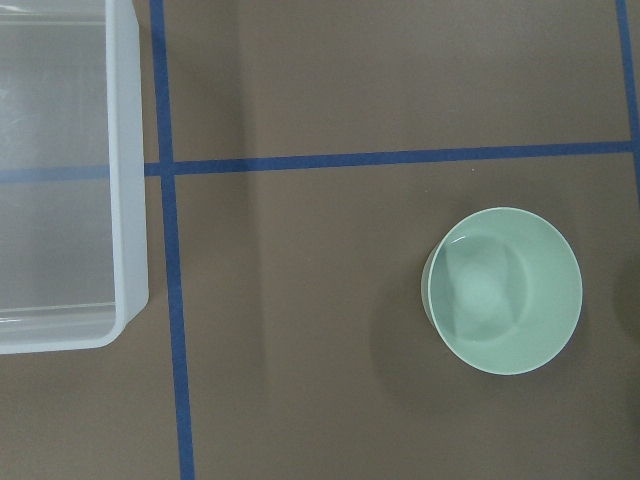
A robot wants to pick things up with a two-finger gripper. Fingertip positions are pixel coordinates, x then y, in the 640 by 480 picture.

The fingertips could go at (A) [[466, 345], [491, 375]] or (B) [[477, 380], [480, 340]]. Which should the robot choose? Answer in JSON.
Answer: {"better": "B", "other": "slips"}

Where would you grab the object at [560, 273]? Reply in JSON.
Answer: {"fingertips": [[490, 241], [492, 199]]}

